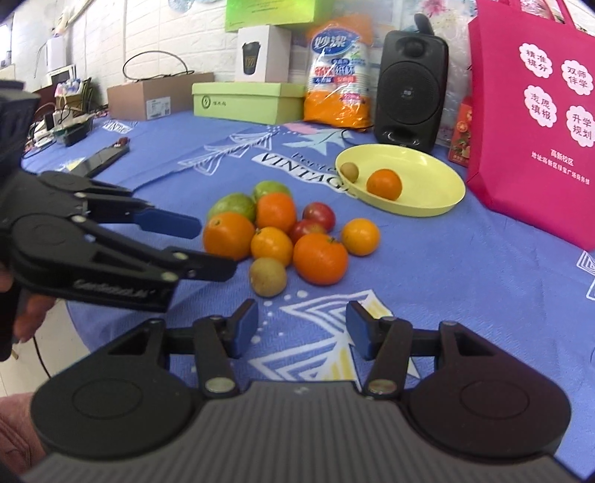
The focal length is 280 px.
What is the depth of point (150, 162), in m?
0.397
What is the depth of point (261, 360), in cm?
14.5
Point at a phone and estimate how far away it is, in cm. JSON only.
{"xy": [100, 159], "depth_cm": 39.9}
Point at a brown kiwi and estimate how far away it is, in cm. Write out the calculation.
Position in the image: (268, 277)
Endpoints: (268, 257), (268, 298)
Apparent size = 298 − 257 = 41 px
True size ≈ 2.8 cm
Distance = focal length × true size ÷ apparent size = 280 × 2.8 ÷ 41 = 19.1 cm
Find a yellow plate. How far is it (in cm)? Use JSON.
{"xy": [435, 178], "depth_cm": 37.6}
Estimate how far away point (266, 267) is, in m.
0.185
